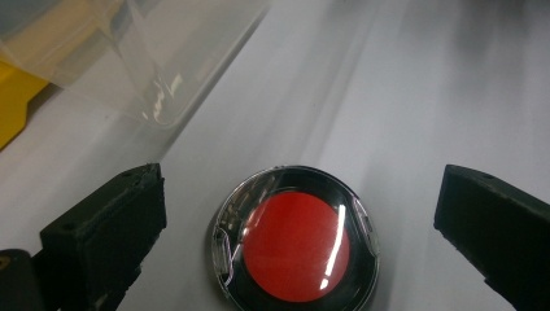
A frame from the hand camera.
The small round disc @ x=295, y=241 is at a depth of 107 millimetres.
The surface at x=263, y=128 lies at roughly 141 millimetres from the camera.
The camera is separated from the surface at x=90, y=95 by 143 millimetres.
